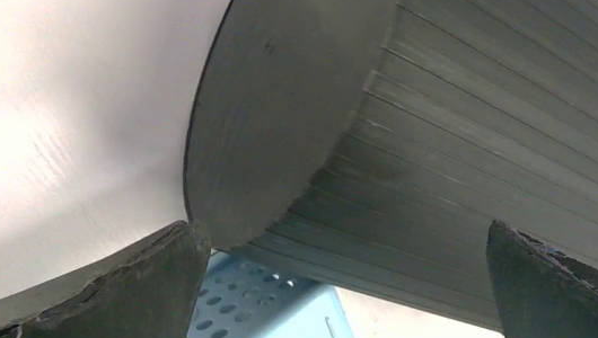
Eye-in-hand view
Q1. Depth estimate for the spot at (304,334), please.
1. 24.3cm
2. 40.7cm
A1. 1. 24.3cm

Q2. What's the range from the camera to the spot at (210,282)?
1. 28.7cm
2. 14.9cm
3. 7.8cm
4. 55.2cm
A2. 1. 28.7cm

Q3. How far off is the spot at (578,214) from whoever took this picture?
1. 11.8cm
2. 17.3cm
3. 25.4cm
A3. 2. 17.3cm

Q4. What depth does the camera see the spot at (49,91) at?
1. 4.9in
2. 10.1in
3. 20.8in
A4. 2. 10.1in

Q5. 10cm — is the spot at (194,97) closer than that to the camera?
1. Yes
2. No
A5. 2. No

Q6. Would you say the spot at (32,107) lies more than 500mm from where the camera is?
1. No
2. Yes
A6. 1. No

